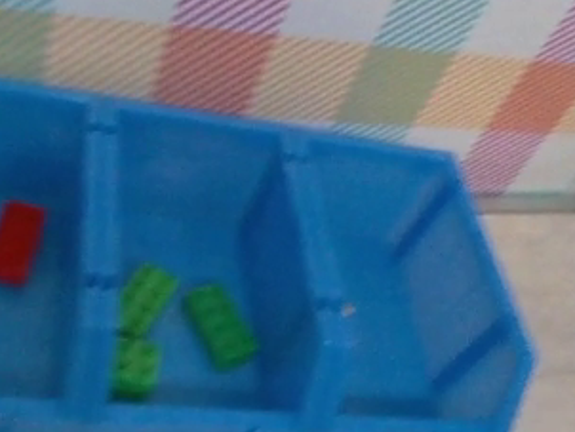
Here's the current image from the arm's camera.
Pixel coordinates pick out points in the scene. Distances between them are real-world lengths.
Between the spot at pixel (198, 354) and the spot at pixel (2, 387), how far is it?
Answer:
14.7 cm
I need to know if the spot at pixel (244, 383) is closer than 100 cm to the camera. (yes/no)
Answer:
Yes.
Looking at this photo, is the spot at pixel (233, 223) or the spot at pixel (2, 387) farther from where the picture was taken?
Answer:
My answer is the spot at pixel (233, 223).
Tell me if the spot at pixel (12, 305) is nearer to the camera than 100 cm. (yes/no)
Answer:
Yes.
